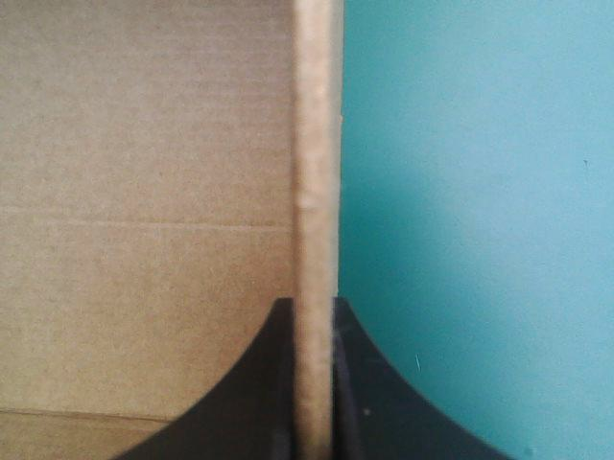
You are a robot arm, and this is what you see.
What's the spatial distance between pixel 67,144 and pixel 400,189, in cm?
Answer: 20.8
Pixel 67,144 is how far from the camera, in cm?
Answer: 17.4
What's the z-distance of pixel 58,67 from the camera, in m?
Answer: 0.169
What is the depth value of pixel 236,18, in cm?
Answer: 16.2
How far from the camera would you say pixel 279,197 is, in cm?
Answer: 17.0
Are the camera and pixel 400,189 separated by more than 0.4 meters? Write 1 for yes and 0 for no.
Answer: 0
